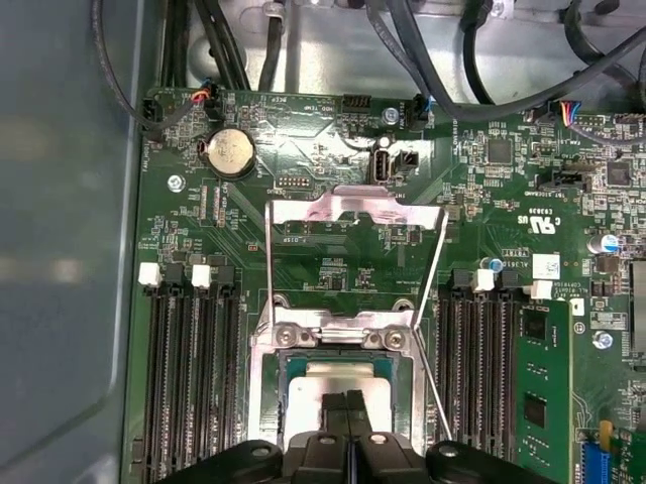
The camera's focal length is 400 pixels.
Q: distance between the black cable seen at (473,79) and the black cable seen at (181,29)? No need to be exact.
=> approx 14 centimeters
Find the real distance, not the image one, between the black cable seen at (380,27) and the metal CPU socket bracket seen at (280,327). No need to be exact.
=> ~12 centimeters
